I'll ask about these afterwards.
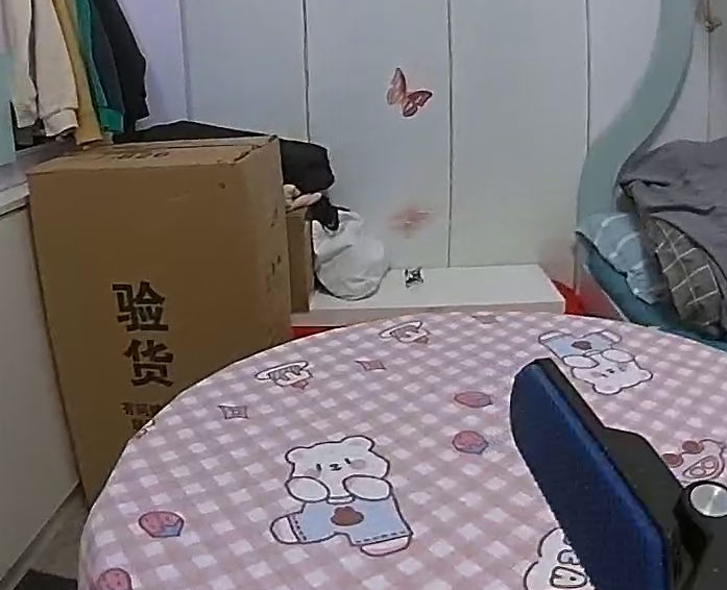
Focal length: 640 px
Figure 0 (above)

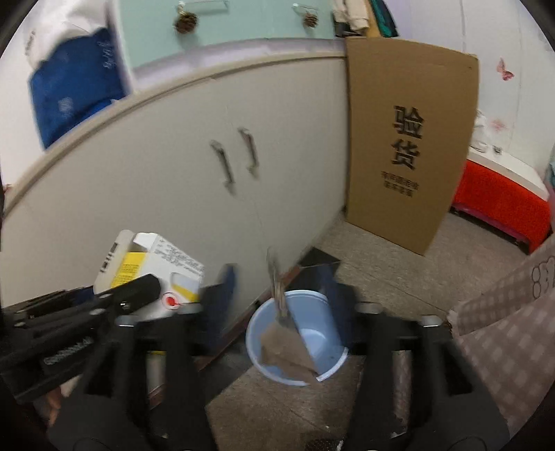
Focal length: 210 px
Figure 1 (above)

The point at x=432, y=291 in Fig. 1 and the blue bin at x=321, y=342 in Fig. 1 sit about 0.50m from each other.
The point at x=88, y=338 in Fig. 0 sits 1.20m from the camera.
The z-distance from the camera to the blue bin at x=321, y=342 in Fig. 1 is 0.58m.
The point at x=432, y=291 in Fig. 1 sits 0.66m from the camera.
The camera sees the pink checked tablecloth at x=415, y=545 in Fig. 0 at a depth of 0.37m.
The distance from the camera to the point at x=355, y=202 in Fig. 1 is 0.92m.
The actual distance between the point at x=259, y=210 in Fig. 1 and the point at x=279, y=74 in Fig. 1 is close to 0.34m.
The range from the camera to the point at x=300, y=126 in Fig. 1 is 0.54m.
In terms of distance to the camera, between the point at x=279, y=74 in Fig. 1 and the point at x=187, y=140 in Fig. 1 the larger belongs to the point at x=279, y=74 in Fig. 1.
